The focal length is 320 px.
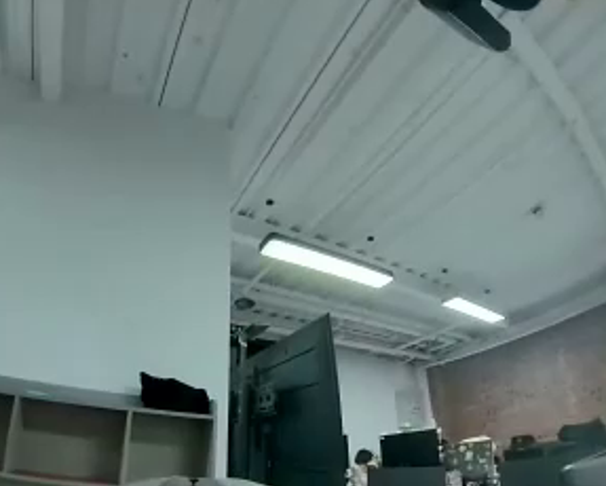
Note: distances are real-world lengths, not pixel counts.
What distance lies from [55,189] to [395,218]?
242.1 centimetres

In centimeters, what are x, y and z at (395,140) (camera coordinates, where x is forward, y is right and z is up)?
(211.5, 59.6, 64.6)

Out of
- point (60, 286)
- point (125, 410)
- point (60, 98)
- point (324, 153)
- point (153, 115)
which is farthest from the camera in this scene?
point (324, 153)

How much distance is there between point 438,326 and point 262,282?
2.889 meters

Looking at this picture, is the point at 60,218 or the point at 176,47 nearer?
the point at 60,218

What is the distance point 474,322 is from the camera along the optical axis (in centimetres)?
471.4

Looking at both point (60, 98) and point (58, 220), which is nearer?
point (58, 220)

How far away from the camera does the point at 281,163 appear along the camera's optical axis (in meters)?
2.148

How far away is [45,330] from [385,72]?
77.46 inches

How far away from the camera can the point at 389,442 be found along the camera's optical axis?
98.03 inches

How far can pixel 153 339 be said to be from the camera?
36.02 inches

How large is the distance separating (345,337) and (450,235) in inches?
85.69

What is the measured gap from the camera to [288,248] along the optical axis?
84.82 inches

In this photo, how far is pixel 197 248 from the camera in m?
1.228

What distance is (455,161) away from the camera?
2.294 meters

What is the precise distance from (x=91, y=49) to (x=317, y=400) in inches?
75.88

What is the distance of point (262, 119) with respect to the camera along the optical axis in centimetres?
186.9

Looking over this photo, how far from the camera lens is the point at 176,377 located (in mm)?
895

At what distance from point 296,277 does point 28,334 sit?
104.76 inches

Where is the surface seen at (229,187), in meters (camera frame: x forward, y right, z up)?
(1.543, -0.346, 0.280)

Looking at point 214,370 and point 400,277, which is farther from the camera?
point 400,277

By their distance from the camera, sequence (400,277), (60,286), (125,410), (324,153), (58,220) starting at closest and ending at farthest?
(125,410), (60,286), (58,220), (324,153), (400,277)

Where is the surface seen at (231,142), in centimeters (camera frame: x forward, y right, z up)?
(194.8, -41.3, 62.9)
